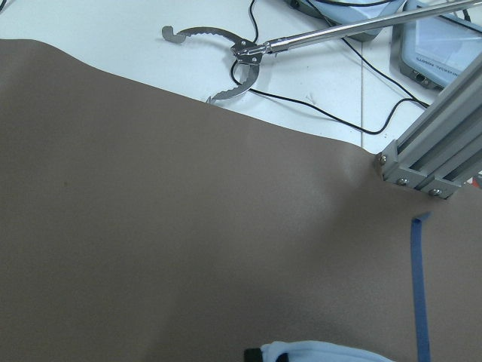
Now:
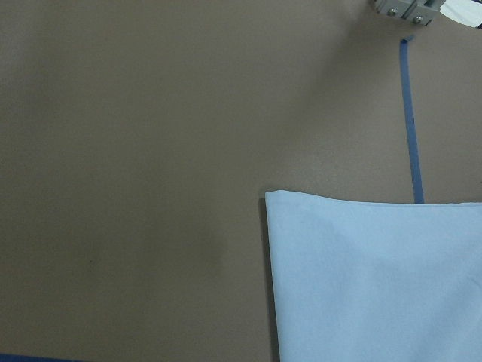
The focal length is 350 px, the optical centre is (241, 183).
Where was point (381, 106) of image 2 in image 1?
[382, 320]
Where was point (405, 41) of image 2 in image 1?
[418, 221]
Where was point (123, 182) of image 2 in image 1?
out of view
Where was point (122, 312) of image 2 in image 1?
out of view
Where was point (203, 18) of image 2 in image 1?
[158, 179]
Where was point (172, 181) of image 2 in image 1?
out of view
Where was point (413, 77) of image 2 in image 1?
[428, 273]
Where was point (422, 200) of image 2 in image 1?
out of view
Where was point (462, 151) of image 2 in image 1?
out of view
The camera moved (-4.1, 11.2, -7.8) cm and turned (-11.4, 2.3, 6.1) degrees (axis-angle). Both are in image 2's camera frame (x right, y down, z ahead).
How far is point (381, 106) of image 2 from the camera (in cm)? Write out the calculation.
Match in image 1: (382, 320)
Lens distortion: small
Without the rotation = (382, 320) rotated by (11.4, -2.3, -6.1) degrees = (369, 230)
Disparity in y = 230 − 106 = 124 px
Pixels from centre = 230 − 183 = 47 px
Depth = (focal length × move down − pixels from centre × move ahead) ÷ disparity = (350 × 11.2 − 47 × (-7.8)) ÷ 124 = (3920 − (-366.6)) ÷ 124 = 4286.6 ÷ 124 = 34.6 cm
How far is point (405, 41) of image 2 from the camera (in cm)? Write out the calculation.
Match in image 1: (418, 221)
Lens distortion: small
Without the rotation = (418, 221) rotated by (11.4, -2.3, -6.1) degrees = (401, 133)
Disparity in y = 133 − 41 = 92 px
Pixels from centre = 133 − 183 = -50 px
Depth = (focal length × move down − pixels from centre × move ahead) ÷ disparity = (350 × 11.2 − (-50) × (-7.8)) ÷ 92 = (3920 − 390) ÷ 92 = 3530 ÷ 92 = 38.4 cm
